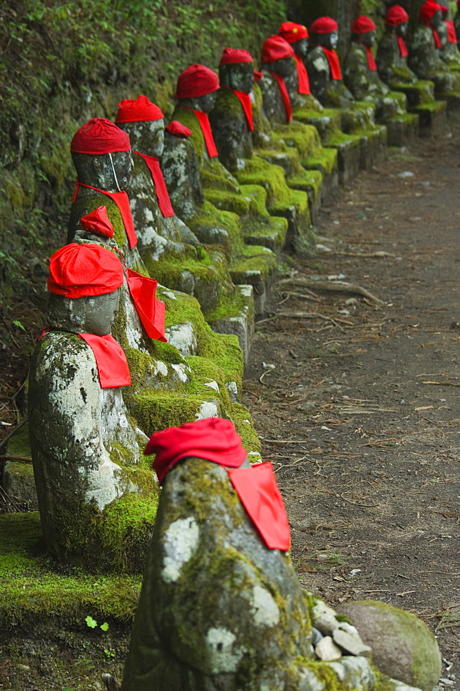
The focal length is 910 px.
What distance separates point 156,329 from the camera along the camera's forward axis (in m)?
4.18

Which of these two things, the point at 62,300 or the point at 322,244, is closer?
the point at 62,300

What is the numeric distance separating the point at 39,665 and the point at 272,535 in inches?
48.0

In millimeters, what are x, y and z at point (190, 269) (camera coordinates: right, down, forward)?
(-241, -467, 5535)

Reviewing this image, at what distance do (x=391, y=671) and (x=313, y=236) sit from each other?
7.06 m

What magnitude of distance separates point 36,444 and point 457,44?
54.7 ft

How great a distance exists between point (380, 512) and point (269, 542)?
2.20 metres

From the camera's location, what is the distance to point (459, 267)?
8.55 m

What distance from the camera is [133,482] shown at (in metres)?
3.28

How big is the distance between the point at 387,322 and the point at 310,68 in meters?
5.72

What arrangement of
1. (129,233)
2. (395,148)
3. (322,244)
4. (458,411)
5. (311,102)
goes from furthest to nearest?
(395,148) > (311,102) > (322,244) > (458,411) > (129,233)

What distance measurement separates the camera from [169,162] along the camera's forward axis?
6.22 meters

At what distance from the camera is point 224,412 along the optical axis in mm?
4309

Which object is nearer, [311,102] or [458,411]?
[458,411]

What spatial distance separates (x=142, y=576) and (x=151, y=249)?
2.64 metres

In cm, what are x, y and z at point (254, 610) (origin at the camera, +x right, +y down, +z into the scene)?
(6, 63, 216)

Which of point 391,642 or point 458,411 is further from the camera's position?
point 458,411

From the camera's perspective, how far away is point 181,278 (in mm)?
5441

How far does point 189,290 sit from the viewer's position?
18.2ft

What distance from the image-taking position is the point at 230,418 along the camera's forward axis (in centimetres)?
448

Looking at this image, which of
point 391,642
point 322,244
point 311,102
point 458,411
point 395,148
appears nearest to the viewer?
point 391,642

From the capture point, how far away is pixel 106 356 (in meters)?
3.12

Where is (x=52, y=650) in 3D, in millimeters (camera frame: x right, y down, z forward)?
(-612, 1052, 3119)
